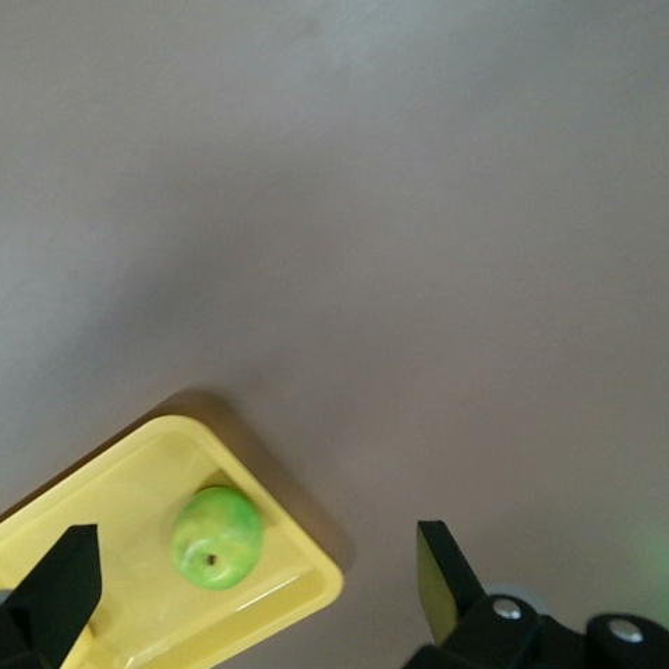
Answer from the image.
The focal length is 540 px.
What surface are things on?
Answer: They are on a plain, smooth grey surface.
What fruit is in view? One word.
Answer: Apple
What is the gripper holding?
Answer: Nothing, it's open and empty
Check the distance from my fingertips to the tray at pixel (291, 591). Give it in centimeters.
Answer: About 44.3 centimetres
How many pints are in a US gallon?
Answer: There are 8 pints in a US gallon.
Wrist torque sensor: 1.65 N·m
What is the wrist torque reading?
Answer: 1.65 N·m
